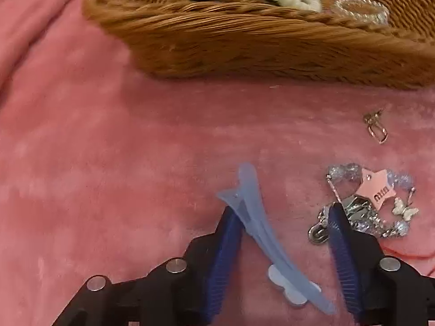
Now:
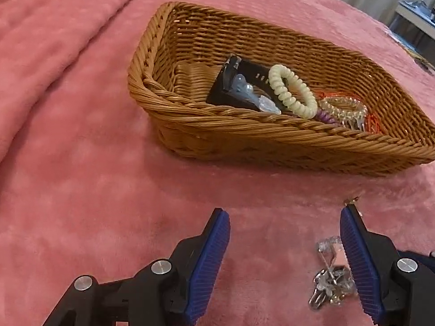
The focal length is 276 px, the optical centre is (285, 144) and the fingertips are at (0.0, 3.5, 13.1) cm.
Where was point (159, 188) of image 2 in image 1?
[132, 114]
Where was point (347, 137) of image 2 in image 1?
[353, 29]
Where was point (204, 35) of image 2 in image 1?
out of view
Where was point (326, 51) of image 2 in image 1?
out of view
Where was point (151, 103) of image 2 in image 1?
[105, 15]
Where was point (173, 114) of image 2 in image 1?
[128, 20]
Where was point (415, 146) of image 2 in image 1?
out of view
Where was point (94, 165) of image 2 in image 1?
[69, 102]
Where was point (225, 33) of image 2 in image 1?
out of view
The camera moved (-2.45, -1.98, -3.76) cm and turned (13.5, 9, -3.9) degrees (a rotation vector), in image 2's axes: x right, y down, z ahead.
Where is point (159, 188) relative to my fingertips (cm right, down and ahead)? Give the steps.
Match in image 1: (132, 114)
Lens distortion: noticeable, but triangulation still works here
Corrected for the turn = (132, 114) rotated by (-13.5, -9, 3.9) degrees = (70, 167)
Parallax in x = 70 - 159 = -89 px
Pixels from centre = 70 - 285 = -215 px
Depth = (focal length * move right - pixels from centre * move ahead) / parallax = (276 * (-2.45) - (-215) * (-3.76)) / (-89) = (-676.2 - 808.4) / (-89) = -1484.6 / (-89) = 16.7 cm
Right of the camera: about -8.3 cm
Down from the camera: about 2.9 cm
From the fingertips = (right, down, depth) - fingertips = (-8.3, 2.9, 16.7) - (0.0, 3.5, 13.1) = (-8.3, -0.6, 3.6) cm
Between the fingers? no
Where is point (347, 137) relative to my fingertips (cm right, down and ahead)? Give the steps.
Match in image 1: (353, 29)
Lens distortion: too large to triangulate
Depth by eye: about 17.6 cm
Right of the camera = (x - centre x) * depth / focal length = (347 - 285) * 17.6 / 276 = 4.0 cm
Down from the camera = (y - centre y) * depth / focal length = (137 - 144) * 17.6 / 276 = -0.4 cm
From the fingertips = (right, down, depth) - fingertips = (4.0, -0.4, 17.6) - (0.0, 3.5, 13.1) = (4.0, -3.9, 4.5) cm
Between the fingers? no
